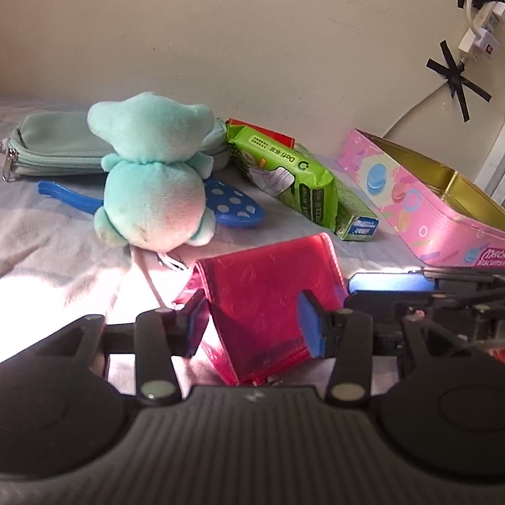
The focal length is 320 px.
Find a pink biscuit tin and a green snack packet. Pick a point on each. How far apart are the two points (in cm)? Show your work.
Pink biscuit tin: at (450, 223), depth ≈ 30.4 cm
Green snack packet: at (289, 174), depth ≈ 27.5 cm
Difference in the image plane ≈ 18.9 cm
Depth difference = 30.4 − 27.5 = 2.9 cm
Straight-line distance = √(difference in the image plane² + depth difference²) = √(18.9² + 2.9²) = 19.1 cm
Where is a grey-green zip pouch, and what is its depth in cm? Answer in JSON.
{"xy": [49, 143], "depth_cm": 24.1}
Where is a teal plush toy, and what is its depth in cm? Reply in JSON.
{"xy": [155, 208], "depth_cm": 19.1}
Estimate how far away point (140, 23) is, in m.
0.380
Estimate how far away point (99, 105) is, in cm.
19.6
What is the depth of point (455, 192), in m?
0.613
